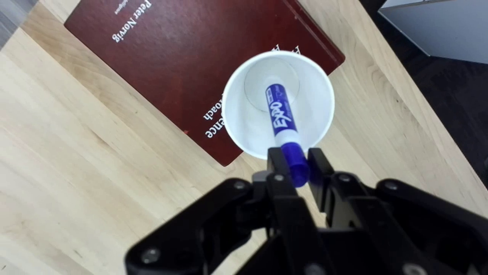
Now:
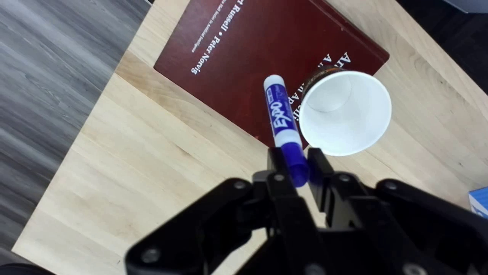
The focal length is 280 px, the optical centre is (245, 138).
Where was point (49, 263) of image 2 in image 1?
out of view
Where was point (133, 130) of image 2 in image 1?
[38, 103]
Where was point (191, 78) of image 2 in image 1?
[112, 47]
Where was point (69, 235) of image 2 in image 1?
out of view
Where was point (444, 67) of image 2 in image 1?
[401, 84]
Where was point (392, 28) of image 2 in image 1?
[352, 30]
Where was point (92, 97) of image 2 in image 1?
hidden
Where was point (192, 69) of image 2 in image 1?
[113, 36]
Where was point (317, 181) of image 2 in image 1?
on the gripper
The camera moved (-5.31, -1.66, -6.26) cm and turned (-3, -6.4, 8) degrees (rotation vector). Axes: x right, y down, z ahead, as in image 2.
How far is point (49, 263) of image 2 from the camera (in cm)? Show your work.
Match in image 1: out of view, so can't triangulate
Estimated depth ≈ 59.8 cm
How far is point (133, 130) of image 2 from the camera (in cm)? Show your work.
Match in image 1: (38, 103)
Lens distortion: small
Without the rotation = (38, 103) rotated by (3, 6.4, -8) degrees = (78, 116)
Shift in x = 78 - 133 = -55 px
Pixels from centre = 78 - 245 = -167 px
Depth = (focal length · move right - pixels from centre · move ahead) / shift = (280 · (-5.31) - (-167) · (-6.26)) / (-55) = (-1486.8 - 1045.42) / (-55) = -2532.22 / (-55) = 46.0 cm
